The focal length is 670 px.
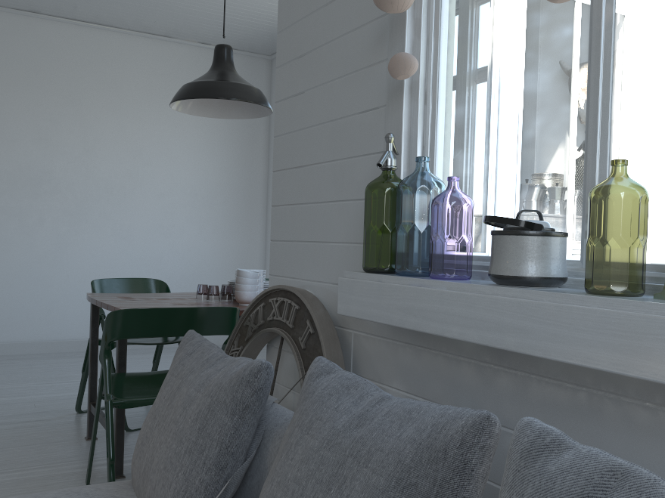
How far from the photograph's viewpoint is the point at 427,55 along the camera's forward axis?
2041 mm

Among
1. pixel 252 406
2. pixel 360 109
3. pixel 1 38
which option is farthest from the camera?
pixel 1 38

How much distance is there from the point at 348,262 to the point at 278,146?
76cm

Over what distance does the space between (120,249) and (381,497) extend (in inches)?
275

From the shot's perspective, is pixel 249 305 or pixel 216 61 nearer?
pixel 249 305

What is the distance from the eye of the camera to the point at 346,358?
91.4 inches

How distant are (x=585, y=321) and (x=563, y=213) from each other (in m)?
0.42

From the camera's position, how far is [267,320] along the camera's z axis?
2716 mm

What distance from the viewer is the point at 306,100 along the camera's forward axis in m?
2.63

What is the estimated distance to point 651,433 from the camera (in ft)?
4.34

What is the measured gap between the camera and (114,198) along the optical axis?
301 inches

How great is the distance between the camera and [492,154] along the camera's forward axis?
1824mm

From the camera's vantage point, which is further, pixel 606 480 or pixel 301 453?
pixel 301 453

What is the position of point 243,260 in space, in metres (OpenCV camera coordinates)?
(-1.12, 0.14, 8.46)

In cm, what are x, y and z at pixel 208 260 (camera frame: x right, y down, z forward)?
(-153, 14, 823)

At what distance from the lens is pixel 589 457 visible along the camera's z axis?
0.95 meters

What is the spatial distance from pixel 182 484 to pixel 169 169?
6.62 m

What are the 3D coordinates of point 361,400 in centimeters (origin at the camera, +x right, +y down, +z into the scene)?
(6, 33, 145)

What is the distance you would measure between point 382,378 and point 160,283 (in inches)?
135

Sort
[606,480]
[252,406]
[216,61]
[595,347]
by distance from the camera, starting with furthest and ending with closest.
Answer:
[216,61] → [252,406] → [595,347] → [606,480]

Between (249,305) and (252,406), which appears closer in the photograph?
(252,406)

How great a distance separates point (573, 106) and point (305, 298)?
1192 millimetres

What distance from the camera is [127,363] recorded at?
6888 mm
